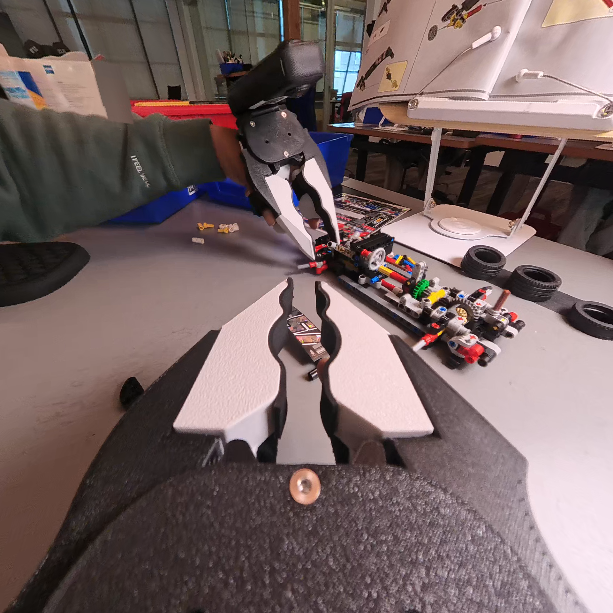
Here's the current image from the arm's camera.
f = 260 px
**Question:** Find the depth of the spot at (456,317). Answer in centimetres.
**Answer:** 21 cm.

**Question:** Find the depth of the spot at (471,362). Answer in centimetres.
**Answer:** 20 cm.

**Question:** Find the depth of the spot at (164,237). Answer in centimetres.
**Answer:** 41 cm.

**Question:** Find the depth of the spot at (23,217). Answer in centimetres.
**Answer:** 28 cm.

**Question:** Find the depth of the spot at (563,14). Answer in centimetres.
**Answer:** 24 cm.

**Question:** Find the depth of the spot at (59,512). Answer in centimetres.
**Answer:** 14 cm.

